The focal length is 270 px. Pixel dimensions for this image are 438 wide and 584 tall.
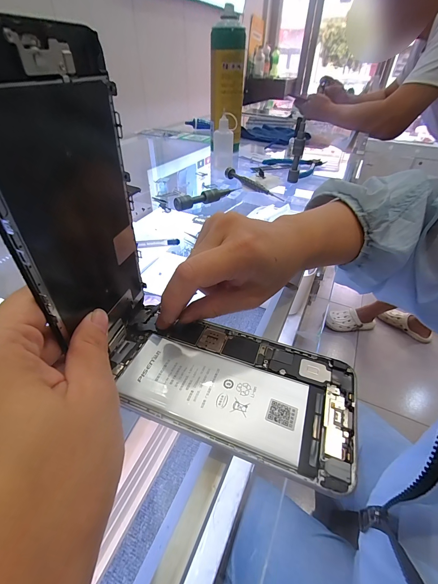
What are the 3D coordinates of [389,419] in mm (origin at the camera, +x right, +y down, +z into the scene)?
(674, 504, 1073)

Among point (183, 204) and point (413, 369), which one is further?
point (413, 369)

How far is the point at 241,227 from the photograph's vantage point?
0.171 m

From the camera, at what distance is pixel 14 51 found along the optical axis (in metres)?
0.082

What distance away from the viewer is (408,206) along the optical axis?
25.8 cm

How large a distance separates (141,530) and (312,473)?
30.6 centimetres

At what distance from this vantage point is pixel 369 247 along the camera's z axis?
0.799ft

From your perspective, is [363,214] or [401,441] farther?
[401,441]

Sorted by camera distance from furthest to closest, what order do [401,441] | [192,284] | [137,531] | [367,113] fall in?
[367,113], [401,441], [137,531], [192,284]

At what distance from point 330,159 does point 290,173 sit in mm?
789

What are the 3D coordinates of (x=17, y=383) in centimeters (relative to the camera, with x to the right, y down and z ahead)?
(-6.6, 3.0, 9.0)

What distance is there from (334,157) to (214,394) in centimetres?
117.3

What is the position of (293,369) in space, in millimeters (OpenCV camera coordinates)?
(48, 50, 175)

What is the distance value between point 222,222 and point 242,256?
0.094 feet

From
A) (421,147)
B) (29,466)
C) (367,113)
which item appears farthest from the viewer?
(421,147)

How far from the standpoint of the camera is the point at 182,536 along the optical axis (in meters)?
0.122

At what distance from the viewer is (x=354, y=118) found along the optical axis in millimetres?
818

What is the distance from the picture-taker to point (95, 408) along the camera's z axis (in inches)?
4.00

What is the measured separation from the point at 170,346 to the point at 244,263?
0.076m

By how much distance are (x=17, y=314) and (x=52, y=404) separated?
0.125ft

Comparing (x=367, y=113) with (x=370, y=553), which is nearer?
(x=370, y=553)

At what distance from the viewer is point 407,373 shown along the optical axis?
1.247m

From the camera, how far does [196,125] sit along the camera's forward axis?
795 millimetres
